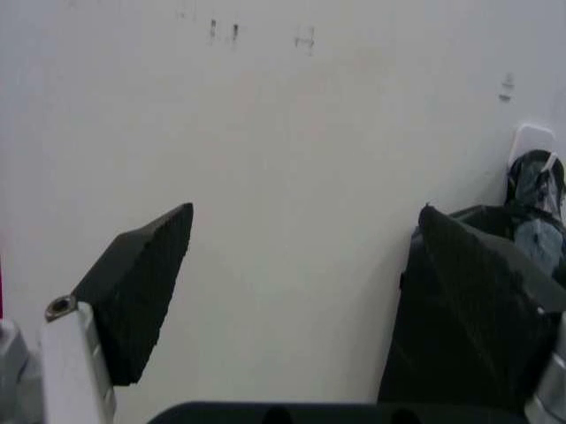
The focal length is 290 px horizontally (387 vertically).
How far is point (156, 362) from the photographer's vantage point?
465mm

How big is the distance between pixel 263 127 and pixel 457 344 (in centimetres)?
36.0

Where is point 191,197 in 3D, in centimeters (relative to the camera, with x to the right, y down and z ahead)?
(-13.5, -2.1, 42.3)

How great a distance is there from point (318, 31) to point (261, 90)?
0.322 ft

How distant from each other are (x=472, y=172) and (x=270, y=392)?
1.314 ft

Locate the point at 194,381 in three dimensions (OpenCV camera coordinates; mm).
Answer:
(-145, 202, 468)

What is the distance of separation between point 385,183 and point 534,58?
0.232 m

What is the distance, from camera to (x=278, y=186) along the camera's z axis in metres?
0.418

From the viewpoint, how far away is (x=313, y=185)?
417 mm

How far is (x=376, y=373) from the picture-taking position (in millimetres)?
461

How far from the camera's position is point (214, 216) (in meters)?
0.426

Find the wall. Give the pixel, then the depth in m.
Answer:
[301, 221], 0.425 m

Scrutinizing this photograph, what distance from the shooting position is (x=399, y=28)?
1.262 ft

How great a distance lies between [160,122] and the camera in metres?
0.406

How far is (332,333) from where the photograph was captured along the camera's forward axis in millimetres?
452
